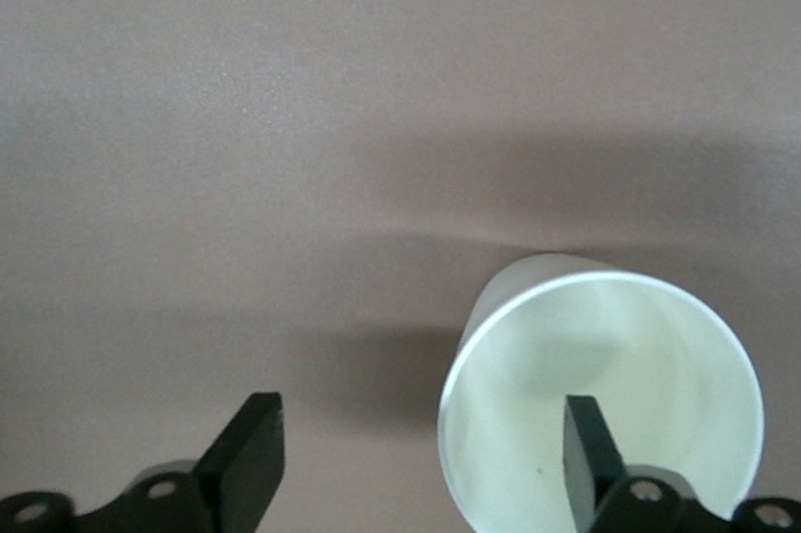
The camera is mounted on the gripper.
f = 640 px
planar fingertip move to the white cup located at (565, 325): Right 45 mm and up 15 mm
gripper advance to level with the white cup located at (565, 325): 56 mm
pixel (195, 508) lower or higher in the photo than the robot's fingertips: Lower
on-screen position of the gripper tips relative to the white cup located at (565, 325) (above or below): Below
